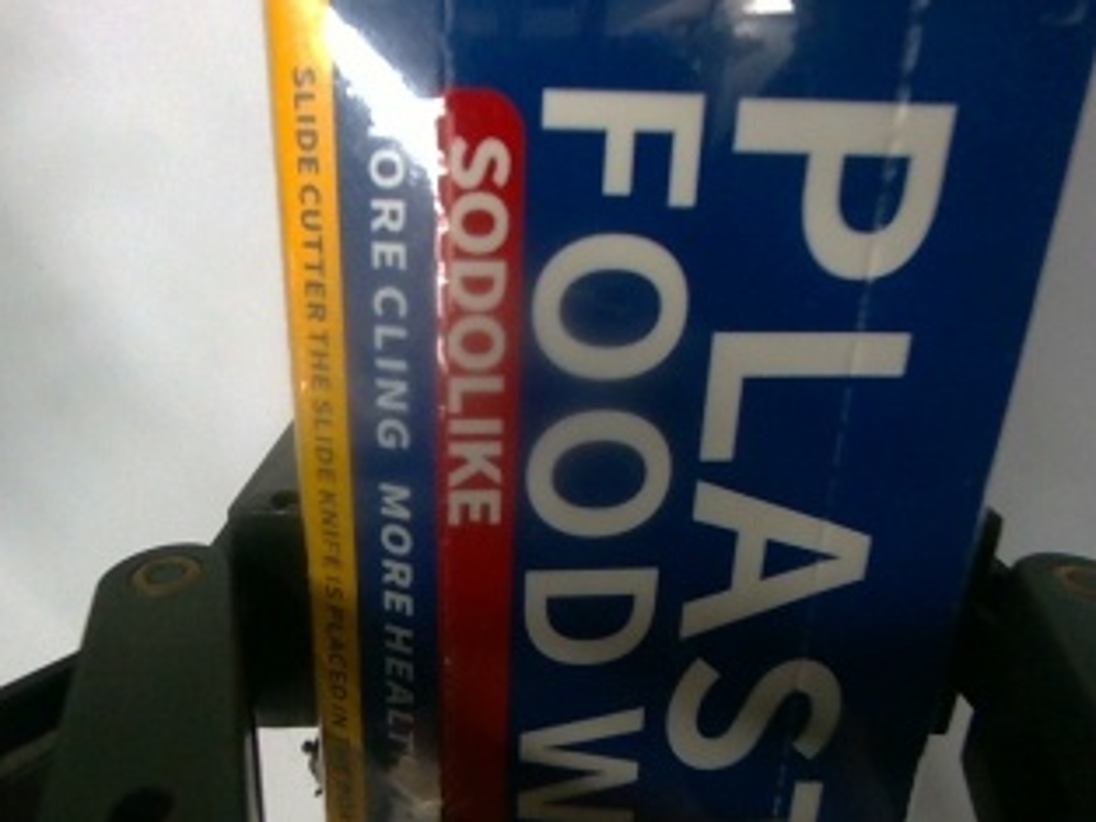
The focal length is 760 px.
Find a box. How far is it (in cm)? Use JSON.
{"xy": [674, 204], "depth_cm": 5.5}
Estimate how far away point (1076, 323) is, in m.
0.118
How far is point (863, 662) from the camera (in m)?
0.070
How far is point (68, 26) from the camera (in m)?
0.171
